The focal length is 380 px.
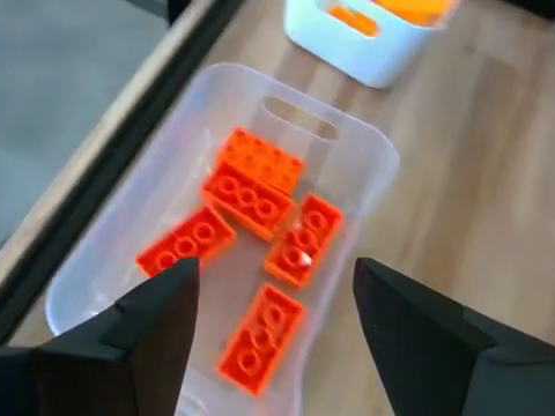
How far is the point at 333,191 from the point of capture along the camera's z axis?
306 mm

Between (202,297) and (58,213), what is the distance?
0.390 ft

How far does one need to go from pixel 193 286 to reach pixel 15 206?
1.24 meters

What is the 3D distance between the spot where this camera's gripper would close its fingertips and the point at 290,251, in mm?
148

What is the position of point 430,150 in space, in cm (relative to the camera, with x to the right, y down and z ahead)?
(13.3, -5.0, 33.8)

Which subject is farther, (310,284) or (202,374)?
(310,284)

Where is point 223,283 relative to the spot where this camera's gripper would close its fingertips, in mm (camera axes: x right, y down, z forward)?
(-40, 33, 153)

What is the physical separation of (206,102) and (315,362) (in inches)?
8.35

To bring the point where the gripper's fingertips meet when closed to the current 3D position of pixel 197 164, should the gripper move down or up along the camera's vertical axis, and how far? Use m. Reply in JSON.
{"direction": "up", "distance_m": 0.054}

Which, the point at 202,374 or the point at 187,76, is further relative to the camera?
the point at 187,76

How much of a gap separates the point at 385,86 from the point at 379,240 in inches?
5.84

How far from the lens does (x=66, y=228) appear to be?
0.829 ft

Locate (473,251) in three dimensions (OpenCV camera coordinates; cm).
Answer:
(15.5, 3.5, 30.9)

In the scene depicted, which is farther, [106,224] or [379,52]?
[379,52]

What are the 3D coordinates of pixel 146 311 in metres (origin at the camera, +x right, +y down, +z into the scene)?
(-0.025, 0.020, 0.069)

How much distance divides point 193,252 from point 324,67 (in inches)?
8.50

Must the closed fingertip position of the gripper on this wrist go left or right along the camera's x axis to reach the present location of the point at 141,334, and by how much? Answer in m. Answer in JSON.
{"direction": "left", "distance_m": 0.024}

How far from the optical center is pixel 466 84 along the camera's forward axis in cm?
37.4

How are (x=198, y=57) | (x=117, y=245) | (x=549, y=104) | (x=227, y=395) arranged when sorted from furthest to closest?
(x=549, y=104) → (x=198, y=57) → (x=117, y=245) → (x=227, y=395)

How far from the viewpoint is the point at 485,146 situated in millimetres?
349

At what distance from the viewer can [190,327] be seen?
0.09 m

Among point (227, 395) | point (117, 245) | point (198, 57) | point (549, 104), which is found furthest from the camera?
point (549, 104)

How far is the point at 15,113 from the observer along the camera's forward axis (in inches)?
46.09

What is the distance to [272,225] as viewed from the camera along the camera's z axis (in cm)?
26.5

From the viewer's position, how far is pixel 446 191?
32.5cm

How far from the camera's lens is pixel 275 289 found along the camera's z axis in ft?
0.80

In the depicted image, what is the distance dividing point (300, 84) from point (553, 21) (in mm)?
305
